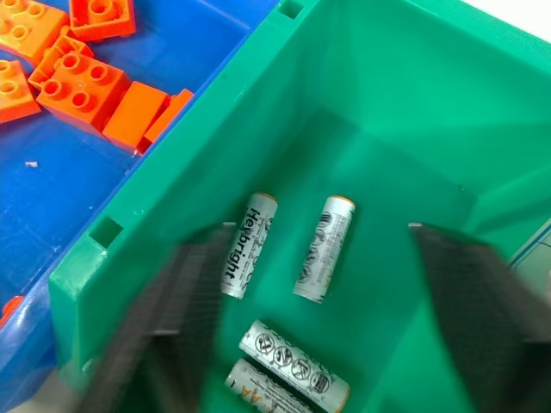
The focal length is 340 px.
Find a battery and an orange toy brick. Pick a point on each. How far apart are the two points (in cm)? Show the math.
Battery: at (286, 360), depth ≈ 14.4 cm
Orange toy brick: at (84, 89), depth ≈ 16.8 cm
Difference in the image plane ≈ 15.9 cm
Depth difference = 16.8 - 14.4 = 2.4 cm
Straight-line distance = √(difference in the image plane² + depth difference²) = √(15.9² + 2.4²) = 16.1 cm
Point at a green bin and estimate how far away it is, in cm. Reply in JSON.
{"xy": [410, 145], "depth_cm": 17.0}
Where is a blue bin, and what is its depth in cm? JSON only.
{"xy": [186, 39], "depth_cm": 18.4}
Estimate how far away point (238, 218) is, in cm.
16.7
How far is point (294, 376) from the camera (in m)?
0.142
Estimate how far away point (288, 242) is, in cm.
16.8
